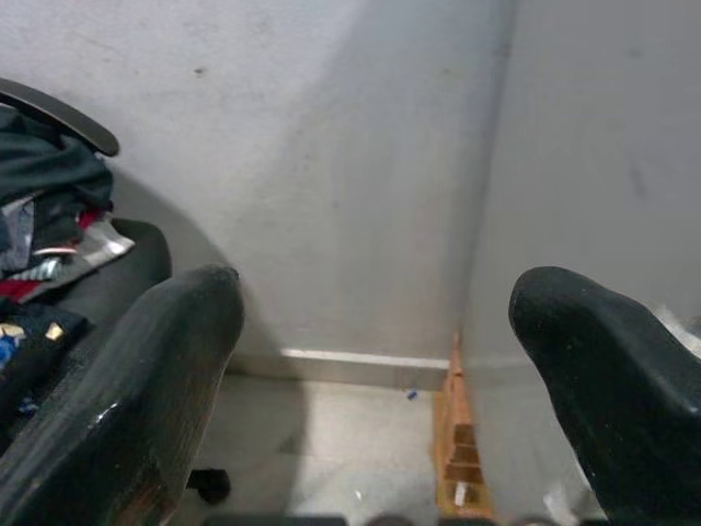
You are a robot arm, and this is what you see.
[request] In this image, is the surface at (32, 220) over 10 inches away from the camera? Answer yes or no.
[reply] Yes
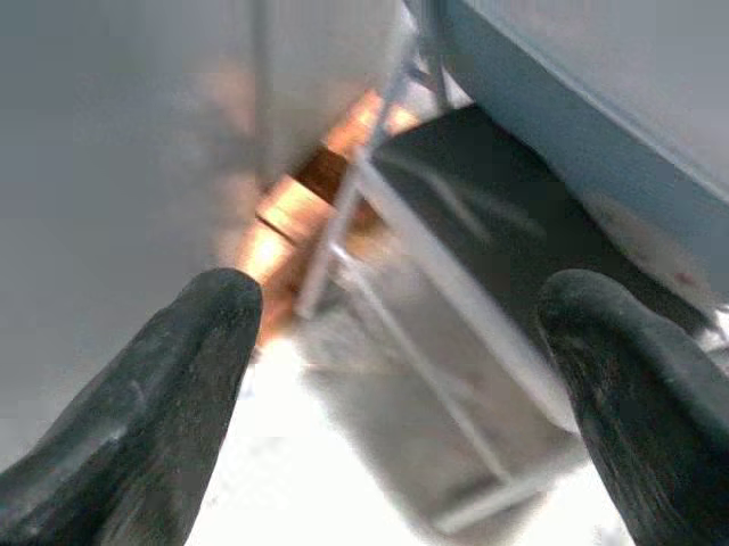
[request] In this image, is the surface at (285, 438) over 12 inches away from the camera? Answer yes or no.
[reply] Yes
